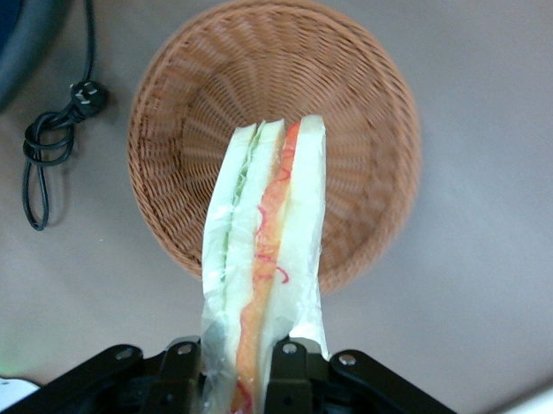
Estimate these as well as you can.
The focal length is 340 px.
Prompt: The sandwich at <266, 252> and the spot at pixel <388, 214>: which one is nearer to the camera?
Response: sandwich at <266, 252>

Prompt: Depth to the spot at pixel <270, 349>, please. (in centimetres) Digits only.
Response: 12

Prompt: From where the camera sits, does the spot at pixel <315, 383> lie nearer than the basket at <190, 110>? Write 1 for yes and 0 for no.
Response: 1

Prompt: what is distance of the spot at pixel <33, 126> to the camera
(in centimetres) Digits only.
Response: 43

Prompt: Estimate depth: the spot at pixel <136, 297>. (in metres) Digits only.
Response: 0.47

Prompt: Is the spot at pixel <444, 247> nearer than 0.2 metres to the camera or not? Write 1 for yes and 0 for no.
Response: 0

